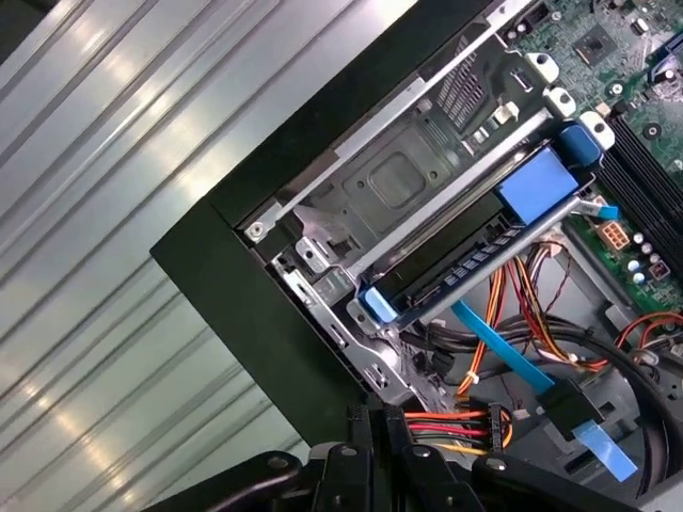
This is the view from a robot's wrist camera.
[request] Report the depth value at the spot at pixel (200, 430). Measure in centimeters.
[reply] About 38 cm.
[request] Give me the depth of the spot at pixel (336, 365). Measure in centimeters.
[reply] About 17 cm.
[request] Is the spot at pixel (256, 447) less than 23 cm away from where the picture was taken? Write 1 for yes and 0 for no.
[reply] 0
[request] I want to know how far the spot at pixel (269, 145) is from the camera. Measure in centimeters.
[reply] About 17 cm.
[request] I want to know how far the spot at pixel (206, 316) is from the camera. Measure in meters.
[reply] About 0.18 m.
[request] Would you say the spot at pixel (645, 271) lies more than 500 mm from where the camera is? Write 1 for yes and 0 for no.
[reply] 0
